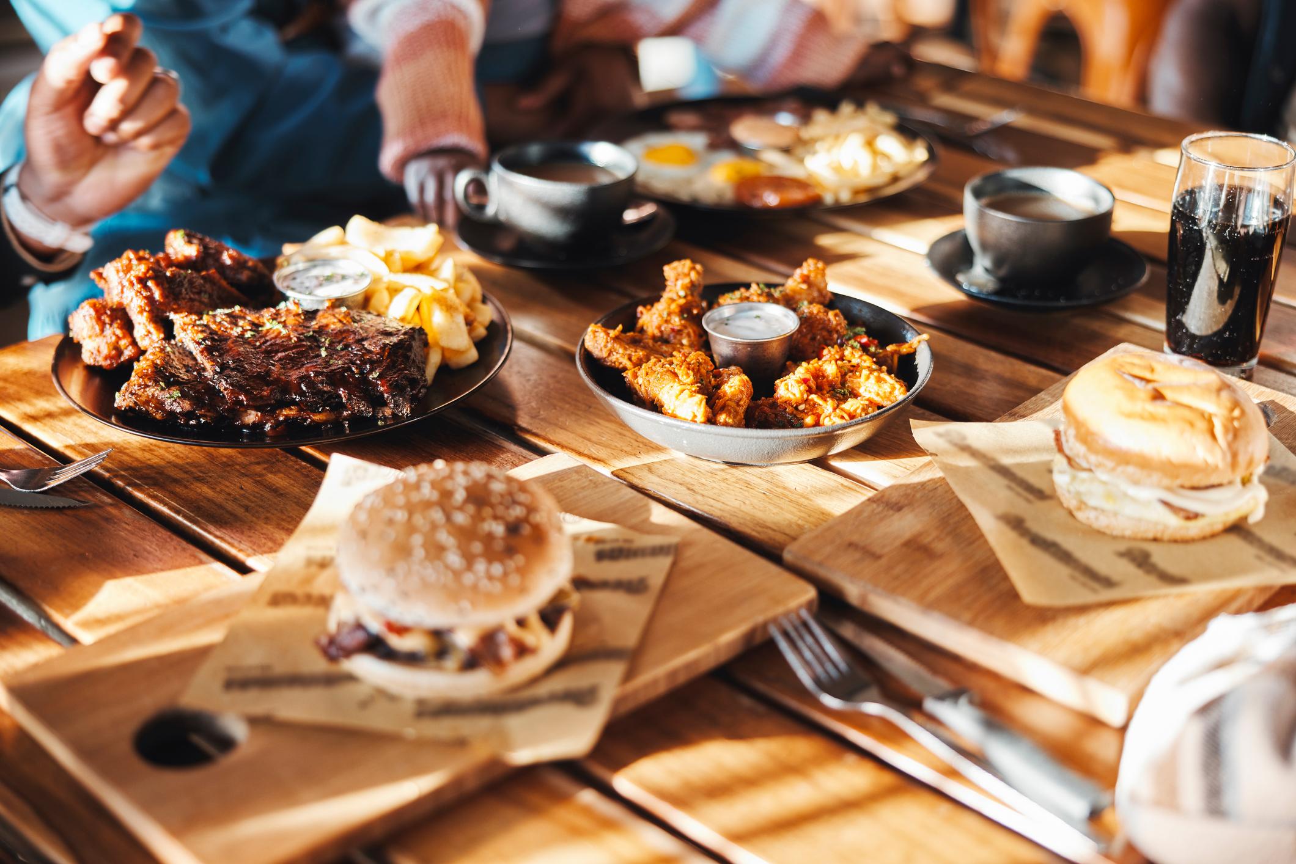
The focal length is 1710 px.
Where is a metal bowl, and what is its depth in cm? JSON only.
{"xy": [757, 438], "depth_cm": 97.1}
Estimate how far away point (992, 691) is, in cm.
84.9
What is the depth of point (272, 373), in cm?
101.0
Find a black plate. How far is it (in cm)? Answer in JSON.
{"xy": [109, 381], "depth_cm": 106.0}
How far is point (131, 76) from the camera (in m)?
1.230
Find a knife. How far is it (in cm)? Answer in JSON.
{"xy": [984, 731], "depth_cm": 79.6}
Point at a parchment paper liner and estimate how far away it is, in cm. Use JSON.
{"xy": [491, 723], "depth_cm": 79.5}
